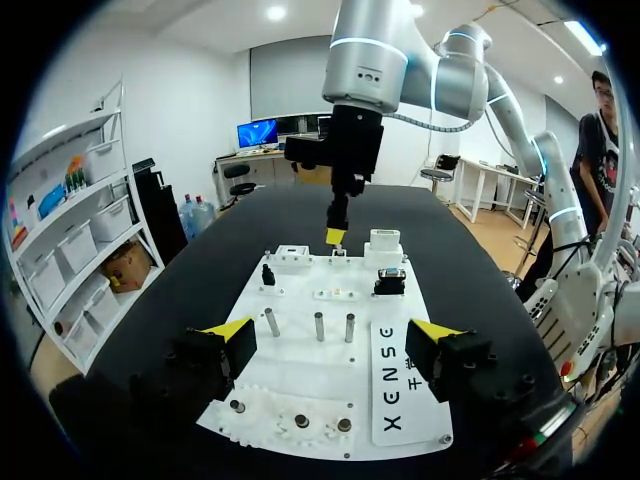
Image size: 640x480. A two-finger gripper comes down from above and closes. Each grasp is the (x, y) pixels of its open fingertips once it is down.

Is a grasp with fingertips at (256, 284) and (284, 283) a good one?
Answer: Yes

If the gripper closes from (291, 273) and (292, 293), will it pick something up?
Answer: No

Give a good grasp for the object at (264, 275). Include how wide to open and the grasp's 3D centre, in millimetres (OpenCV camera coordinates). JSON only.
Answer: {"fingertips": [[254, 281], [287, 286]], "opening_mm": 51, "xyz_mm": [-81, 54, 279]}

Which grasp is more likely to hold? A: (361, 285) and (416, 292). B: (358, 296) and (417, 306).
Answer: A

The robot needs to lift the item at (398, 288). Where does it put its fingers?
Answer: [[356, 289], [419, 289]]

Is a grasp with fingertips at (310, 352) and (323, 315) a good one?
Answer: Yes

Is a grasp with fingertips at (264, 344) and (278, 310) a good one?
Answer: No

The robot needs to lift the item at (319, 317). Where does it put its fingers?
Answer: [[308, 319], [312, 351]]

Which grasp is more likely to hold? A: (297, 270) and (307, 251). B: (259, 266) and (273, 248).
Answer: A

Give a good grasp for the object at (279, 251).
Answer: [[268, 263], [318, 259]]

